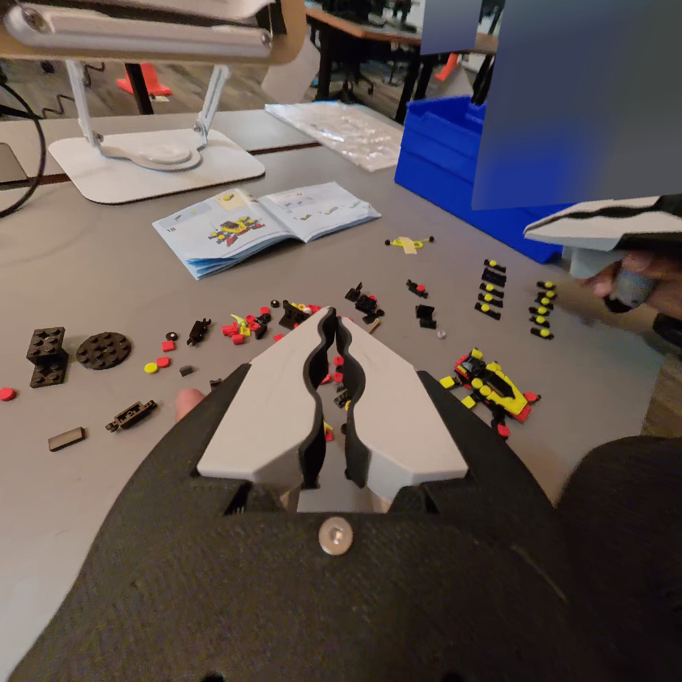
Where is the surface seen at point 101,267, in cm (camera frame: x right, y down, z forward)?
(-21.7, -6.7, 26.0)

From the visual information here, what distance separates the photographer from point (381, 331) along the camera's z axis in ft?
0.90

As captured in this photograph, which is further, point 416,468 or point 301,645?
point 416,468

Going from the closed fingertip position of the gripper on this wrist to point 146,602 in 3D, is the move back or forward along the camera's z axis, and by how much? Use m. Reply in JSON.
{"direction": "back", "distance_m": 0.110}

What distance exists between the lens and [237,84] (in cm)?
281.9

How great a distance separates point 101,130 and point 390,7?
4.39 metres

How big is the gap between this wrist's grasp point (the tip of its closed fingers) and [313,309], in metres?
0.12

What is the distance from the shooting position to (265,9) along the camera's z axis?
0.29 metres

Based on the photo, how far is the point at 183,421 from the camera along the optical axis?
0.250 ft

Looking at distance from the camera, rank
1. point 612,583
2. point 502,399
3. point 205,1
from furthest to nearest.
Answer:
point 205,1 > point 502,399 > point 612,583

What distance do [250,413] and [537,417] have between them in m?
0.26

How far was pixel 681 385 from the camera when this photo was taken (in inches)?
53.56

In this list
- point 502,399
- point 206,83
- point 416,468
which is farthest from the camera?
point 206,83

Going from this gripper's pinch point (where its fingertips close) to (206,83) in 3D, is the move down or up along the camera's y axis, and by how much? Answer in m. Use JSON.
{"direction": "up", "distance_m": 2.414}

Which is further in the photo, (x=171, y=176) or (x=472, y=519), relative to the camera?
(x=171, y=176)

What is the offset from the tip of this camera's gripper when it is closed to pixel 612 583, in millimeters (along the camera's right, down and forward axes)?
(147, 145, 2)

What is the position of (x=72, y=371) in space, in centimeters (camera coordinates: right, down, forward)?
(-18.7, 2.1, 19.9)

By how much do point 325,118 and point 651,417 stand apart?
65.41 inches

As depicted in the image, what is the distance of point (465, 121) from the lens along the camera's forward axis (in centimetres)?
52.7

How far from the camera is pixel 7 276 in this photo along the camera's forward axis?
0.773 feet

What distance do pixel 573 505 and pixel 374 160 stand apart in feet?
1.82

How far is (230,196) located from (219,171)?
9.8 centimetres

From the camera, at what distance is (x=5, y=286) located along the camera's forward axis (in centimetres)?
23.0

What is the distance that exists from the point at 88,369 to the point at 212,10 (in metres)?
0.34

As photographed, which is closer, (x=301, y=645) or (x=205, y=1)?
(x=301, y=645)

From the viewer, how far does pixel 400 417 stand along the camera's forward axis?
0.254ft

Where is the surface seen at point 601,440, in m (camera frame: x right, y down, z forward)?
(0.221, 0.085, 0.243)
